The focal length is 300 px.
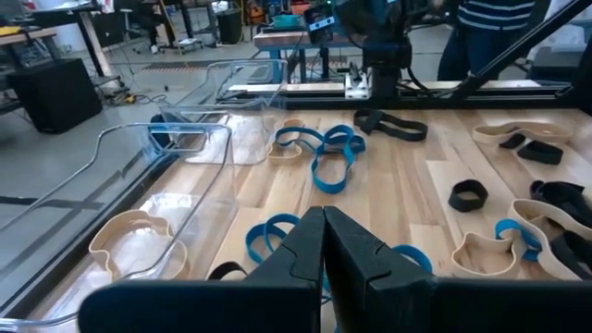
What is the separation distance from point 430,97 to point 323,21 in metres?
0.29

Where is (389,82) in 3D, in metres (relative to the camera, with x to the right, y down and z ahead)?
(0.185, -0.174, 0.601)

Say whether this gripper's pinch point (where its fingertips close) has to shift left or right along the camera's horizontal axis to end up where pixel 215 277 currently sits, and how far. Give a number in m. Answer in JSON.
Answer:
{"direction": "left", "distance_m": 0.089}

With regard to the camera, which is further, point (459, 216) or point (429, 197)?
point (429, 197)

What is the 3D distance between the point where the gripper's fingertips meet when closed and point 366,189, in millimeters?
309

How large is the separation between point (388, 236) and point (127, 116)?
11.307 ft

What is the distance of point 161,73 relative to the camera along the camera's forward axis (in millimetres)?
4277

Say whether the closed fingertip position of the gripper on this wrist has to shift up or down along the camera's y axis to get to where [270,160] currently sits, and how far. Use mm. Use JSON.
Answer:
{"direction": "up", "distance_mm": 33}

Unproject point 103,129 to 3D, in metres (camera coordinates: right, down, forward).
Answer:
(-1.893, -0.390, 2.887)

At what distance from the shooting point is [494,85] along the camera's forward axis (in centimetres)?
66.0

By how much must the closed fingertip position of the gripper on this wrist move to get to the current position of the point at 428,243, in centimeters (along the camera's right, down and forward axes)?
(13.0, 6.1, 20.9)

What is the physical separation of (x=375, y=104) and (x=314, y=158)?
0.822 ft

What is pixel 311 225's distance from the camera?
8.7 centimetres

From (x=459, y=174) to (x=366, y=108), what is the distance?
26.7 centimetres

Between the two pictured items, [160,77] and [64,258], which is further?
[160,77]

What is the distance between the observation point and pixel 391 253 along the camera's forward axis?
0.07 m

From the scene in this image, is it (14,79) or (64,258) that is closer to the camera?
(64,258)

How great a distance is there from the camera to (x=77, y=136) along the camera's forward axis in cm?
277.4

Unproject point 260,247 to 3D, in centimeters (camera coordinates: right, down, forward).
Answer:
(-4.1, 8.6, 32.9)

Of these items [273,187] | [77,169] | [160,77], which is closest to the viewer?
[273,187]

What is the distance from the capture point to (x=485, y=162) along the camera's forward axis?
17.33 inches

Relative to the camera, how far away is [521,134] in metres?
0.47

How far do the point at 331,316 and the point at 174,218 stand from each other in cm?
23.2

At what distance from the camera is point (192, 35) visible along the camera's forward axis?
527.9 centimetres

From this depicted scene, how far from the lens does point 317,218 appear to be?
92mm

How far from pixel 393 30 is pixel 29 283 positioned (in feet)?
2.01

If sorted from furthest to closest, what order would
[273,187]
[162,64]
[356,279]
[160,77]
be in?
1. [162,64]
2. [160,77]
3. [273,187]
4. [356,279]
